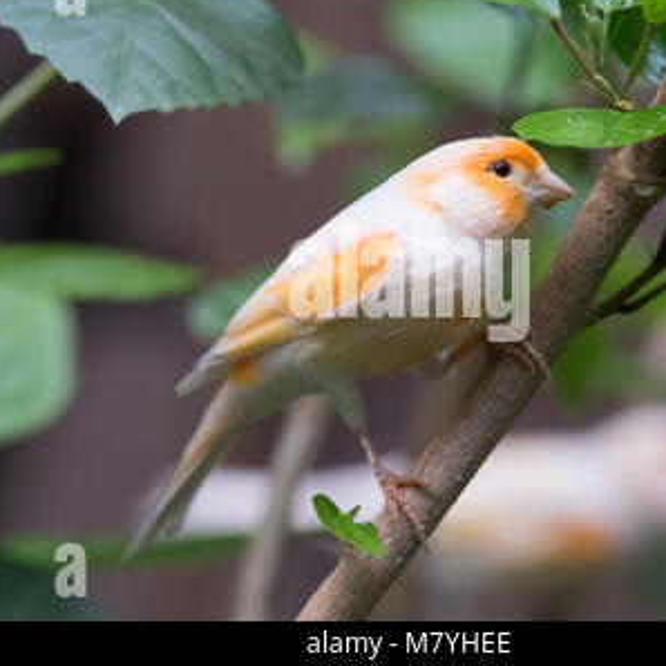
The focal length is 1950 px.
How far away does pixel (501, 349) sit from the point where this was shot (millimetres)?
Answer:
384 millimetres
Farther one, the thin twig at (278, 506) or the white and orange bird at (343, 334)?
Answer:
The thin twig
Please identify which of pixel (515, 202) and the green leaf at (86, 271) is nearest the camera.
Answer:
Pixel (515, 202)
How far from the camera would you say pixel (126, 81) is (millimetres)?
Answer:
382 millimetres
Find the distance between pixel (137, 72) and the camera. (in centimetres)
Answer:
38.6 centimetres
